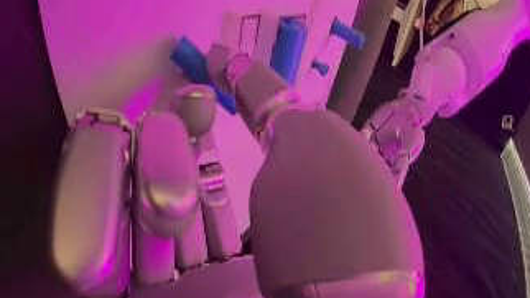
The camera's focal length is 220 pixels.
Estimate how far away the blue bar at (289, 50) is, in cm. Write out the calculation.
Real span ~ 2.4 cm
Endpoints: (273, 47), (302, 54)
Span in pixels = sqrt((302 - 273)**2 + (54 - 47)**2) = 30 px
Distance from the camera = focal length * real span / span in pixels = 220 * 2.4 / 30 = 17.6 cm
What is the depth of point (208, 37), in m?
0.145
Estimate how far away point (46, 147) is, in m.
0.094
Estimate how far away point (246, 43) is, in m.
0.158
